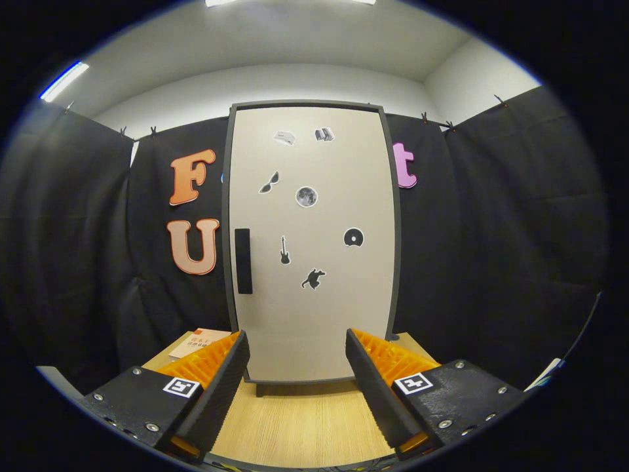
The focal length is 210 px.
Operator: Find the depth of the dark vertical handle at pixel <243, 260>.
Robot: around 408 mm
Operator: Depth reading at the shoe cabinet at pixel <312, 242>?
Robot: around 443 mm
Operator: Kindly provide the distance between the shoe cabinet at pixel <312, 242> and the dark vertical handle at pixel <243, 260>.
Robot: around 147 mm
Operator: Has the surface at <449, 200> got more than 2000 mm of space between it and the camera?
Robot: no
Operator: Please report the distance between the lens and the surface at <317, 326>.
Robot: around 448 mm
Operator: Between the surface at <361, 174> and the surface at <170, 229>, what's closest to the camera?
Robot: the surface at <361, 174>
Operator: What is the distance between the surface at <330, 198> and the surface at <361, 174>, measured point to point?
Robot: around 98 mm
Operator: Say the depth of the surface at <273, 98>.
Robot: around 1042 mm
